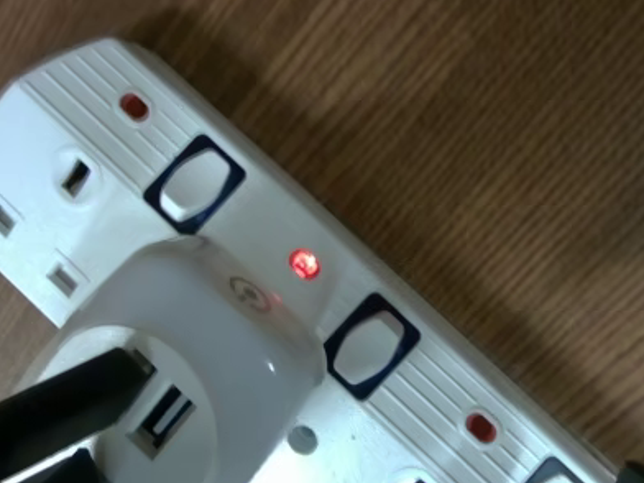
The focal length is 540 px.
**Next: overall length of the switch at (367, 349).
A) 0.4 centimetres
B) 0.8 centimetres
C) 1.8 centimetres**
C

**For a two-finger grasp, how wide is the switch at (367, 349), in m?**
0.011 metres

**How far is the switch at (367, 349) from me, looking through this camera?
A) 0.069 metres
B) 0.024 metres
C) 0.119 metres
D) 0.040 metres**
C

